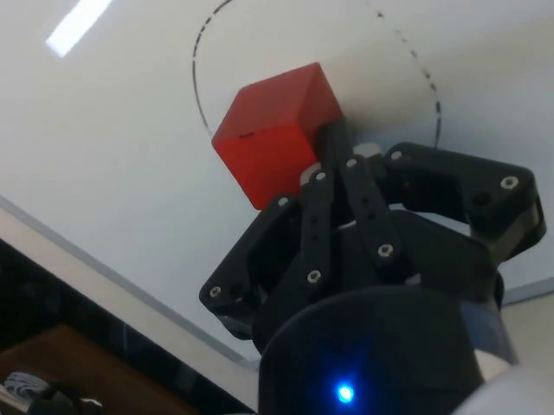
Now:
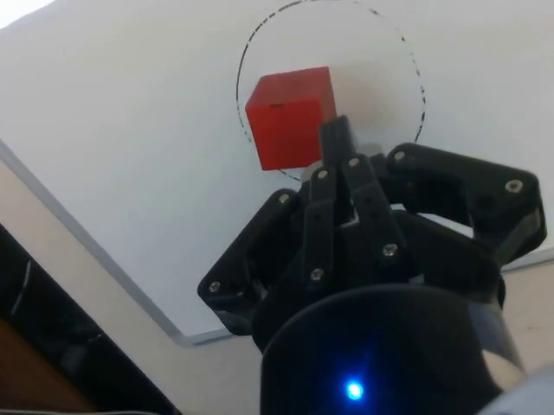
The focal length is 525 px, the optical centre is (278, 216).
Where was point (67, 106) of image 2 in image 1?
[47, 159]
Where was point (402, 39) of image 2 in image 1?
[381, 15]
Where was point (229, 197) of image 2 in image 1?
[239, 227]
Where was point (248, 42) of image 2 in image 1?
[194, 58]
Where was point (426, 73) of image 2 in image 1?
[425, 51]
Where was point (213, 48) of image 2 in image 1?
[159, 73]
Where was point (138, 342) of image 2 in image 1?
[207, 366]
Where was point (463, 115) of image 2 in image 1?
[494, 96]
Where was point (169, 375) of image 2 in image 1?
[247, 394]
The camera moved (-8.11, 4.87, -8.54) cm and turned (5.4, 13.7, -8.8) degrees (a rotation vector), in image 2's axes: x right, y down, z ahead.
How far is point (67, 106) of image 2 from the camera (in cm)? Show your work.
In image 1: (47, 159)
Lens distortion: small
With the camera's turn undone = (47, 159) rotated by (-5.4, -13.7, 8.8) degrees = (-110, 154)
Shift in x = -110 − 67 = -177 px
Pixels from centre = -110 − 278 = -388 px
Depth = (focal length × move right − pixels from centre × move ahead) ÷ shift = (525 × (-8.11) − (-388) × (-8.54)) ÷ (-177) = (-4257.75 − 3313.52) ÷ (-177) = -7571.27 ÷ (-177) = 42.8 cm
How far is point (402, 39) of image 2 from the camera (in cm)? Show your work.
In image 1: (381, 15)
Lens distortion: small
With the camera's turn undone = (381, 15) rotated by (-5.4, -13.7, 8.8) degrees = (278, 81)
Shift in x = 278 − 402 = -124 px
Pixels from centre = 278 − 278 = 0 px
Depth = (focal length × move right − pixels from centre × move ahead) ÷ shift = (525 × (-8.11) − 0 × (-8.54)) ÷ (-124) = (-4257.75 − 0) ÷ (-124) = -4257.75 ÷ (-124) = 34.3 cm
